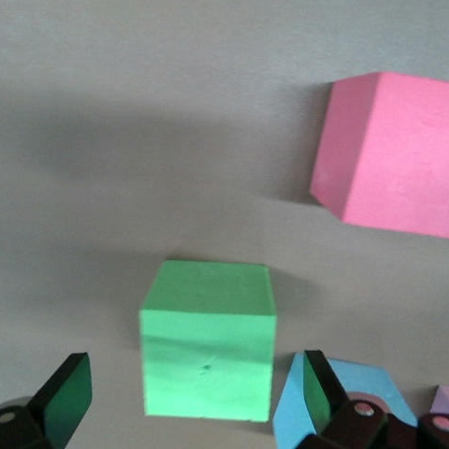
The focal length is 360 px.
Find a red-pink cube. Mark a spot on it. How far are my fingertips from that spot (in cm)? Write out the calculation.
Where the fingertips would meet: at (197, 357), depth ≈ 16.4 cm
Red-pink cube: at (417, 150), depth ≈ 14.0 cm
Forward = object depth - fingertip depth = 14.0 - 16.4 = -2.4 cm
Right of the fingertips ≈ 8.8 cm
Down from the fingertips ≈ -8.9 cm
Total distance = √(forward² + right² + down²) = √((-2.4)² + 8.8² + (-8.9)²) = 12.7 cm
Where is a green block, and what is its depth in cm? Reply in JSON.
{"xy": [207, 313], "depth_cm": 16.6}
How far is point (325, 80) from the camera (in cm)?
18.5
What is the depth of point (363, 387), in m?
0.217
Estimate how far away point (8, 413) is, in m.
0.103
